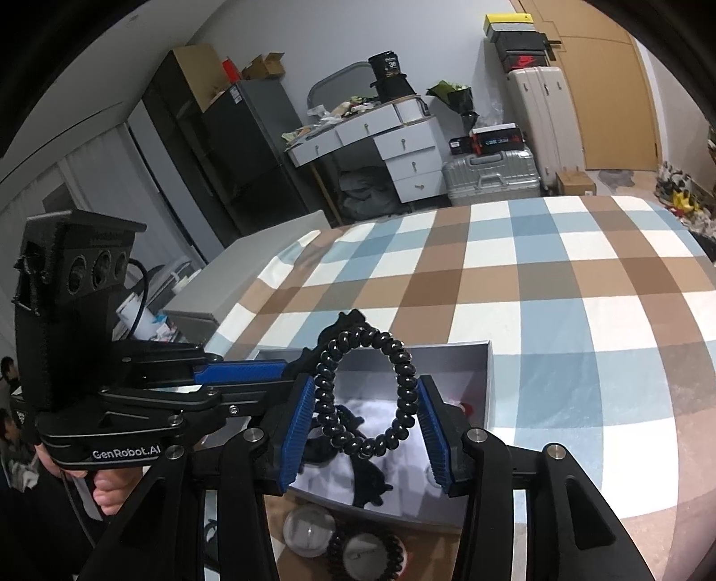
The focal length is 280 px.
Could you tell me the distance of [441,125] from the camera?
1499 millimetres

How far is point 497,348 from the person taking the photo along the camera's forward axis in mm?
203

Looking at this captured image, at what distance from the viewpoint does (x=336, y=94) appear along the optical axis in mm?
1537

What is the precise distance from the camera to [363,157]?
1.897 metres

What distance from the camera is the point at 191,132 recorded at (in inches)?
68.47

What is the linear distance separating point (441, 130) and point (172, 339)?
1836 mm

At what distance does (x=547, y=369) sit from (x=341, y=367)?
154mm

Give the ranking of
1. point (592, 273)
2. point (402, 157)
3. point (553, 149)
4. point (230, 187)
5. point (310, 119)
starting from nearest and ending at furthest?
1. point (592, 273)
2. point (553, 149)
3. point (402, 157)
4. point (310, 119)
5. point (230, 187)

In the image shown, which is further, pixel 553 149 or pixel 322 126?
pixel 322 126

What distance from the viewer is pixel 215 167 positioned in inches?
77.22

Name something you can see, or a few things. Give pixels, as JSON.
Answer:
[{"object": "black spiral hair tie", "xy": [365, 393]}]

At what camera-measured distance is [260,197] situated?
1.962 metres

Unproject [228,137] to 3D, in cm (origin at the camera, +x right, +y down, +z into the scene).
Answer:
(-104.0, -131.6, 161.5)

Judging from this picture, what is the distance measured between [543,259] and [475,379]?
0.191 m

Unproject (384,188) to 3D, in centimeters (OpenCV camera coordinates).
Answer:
(13.4, -84.0, 177.0)

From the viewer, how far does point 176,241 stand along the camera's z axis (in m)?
2.745

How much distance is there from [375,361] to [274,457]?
11.6 centimetres

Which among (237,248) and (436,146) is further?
(436,146)
